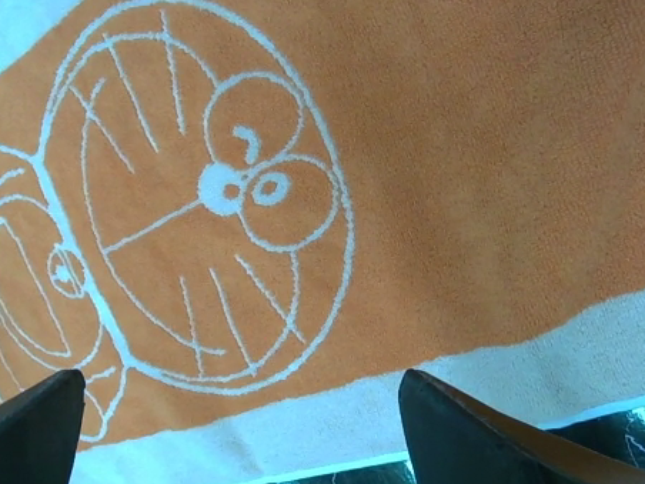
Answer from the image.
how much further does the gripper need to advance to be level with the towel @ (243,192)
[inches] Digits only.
6.3

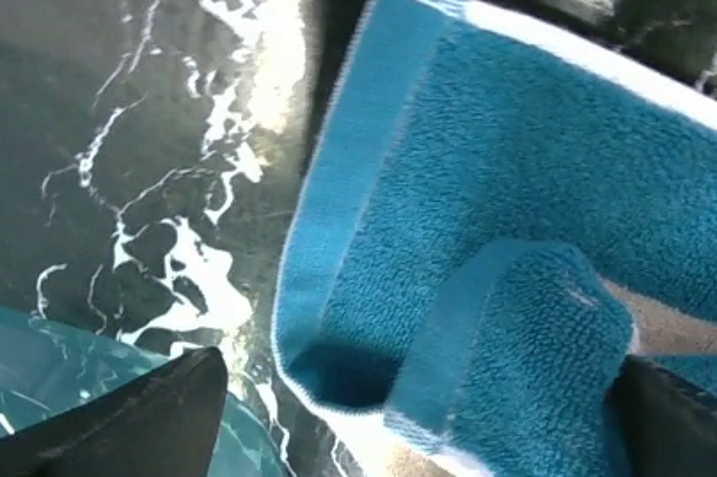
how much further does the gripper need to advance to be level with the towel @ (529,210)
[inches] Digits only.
1.5

